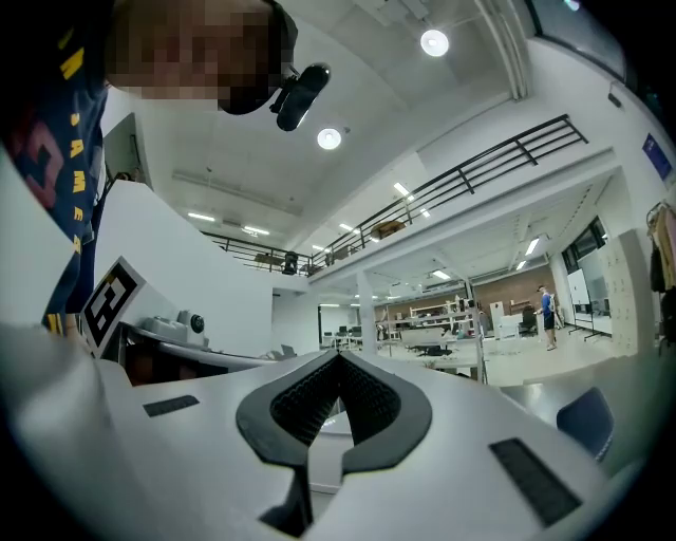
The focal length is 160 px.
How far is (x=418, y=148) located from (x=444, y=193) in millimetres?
1548

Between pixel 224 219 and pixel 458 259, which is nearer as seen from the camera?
pixel 458 259

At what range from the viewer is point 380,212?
3632 millimetres

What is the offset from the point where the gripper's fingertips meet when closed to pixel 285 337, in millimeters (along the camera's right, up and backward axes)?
(-1909, -2167, -5283)

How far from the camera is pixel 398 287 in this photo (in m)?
2.839

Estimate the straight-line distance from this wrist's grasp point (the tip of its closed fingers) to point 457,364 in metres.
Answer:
2.964

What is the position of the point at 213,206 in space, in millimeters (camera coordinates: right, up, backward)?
(-5078, 2819, -5219)

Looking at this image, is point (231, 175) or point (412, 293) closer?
point (412, 293)

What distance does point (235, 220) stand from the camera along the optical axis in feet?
20.281

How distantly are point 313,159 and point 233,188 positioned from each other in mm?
3102

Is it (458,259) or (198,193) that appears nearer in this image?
(458,259)

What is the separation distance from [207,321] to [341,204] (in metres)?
4.661

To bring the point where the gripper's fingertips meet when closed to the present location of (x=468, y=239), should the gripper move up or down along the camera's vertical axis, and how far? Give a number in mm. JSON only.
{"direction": "up", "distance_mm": 791}

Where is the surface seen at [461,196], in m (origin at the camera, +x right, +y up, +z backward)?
(2.171, 1.424, -2.264)

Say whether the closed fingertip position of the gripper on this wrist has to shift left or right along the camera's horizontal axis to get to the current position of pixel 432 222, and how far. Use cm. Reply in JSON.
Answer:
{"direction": "right", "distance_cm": 155.3}

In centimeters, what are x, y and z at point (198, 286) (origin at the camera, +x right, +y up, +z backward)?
(-233.3, -18.1, -214.1)

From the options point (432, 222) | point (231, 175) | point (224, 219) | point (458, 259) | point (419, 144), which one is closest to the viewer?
point (432, 222)

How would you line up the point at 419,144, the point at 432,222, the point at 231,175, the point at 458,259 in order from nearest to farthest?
the point at 432,222, the point at 419,144, the point at 458,259, the point at 231,175

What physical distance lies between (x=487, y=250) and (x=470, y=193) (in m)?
1.886

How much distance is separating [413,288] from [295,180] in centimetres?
499.9

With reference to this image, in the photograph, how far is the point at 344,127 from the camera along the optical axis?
127.45 inches

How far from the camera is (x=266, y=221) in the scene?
21.500ft

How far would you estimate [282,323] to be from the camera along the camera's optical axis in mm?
5456

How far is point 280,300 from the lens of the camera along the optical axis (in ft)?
18.508

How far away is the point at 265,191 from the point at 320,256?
10.401 ft

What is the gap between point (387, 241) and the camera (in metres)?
3.040

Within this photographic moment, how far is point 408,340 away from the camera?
2.564m
